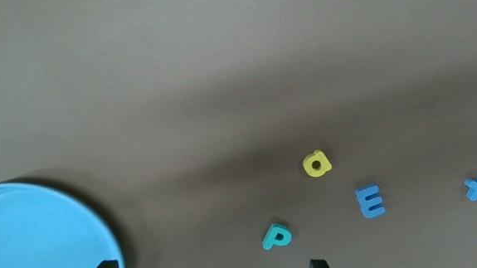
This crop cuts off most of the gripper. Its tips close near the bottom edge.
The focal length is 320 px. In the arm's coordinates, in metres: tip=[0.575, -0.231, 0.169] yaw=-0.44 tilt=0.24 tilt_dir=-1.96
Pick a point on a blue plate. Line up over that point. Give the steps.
Blue plate: pixel (36, 241)
Where the gripper would land: (223, 151)
Error right in the image ≈ -0.208 m
Error up in the image ≈ -0.097 m
Image right, in the arm's axes = (cos(yaw), sin(yaw)) = (cos(-0.44), sin(-0.44)) = (0.905, -0.426)
Image up, in the arm's axes = (-sin(yaw), cos(yaw)) = (0.426, 0.905)
Move = error right × image right + error up × image up = -0.208 × (0.905, -0.426) + (-0.097) × (0.426, 0.905) = (-0.230, 0.001) m
Goal = tip + move = (0.575, -0.231) + (-0.230, 0.001) = (0.345, -0.230) m
Distance to move = √((-0.230)² + 0.001²) = 0.230 m
Lined up before moving (within 0.02 m)? 0.230 ≥ 0.02, so no
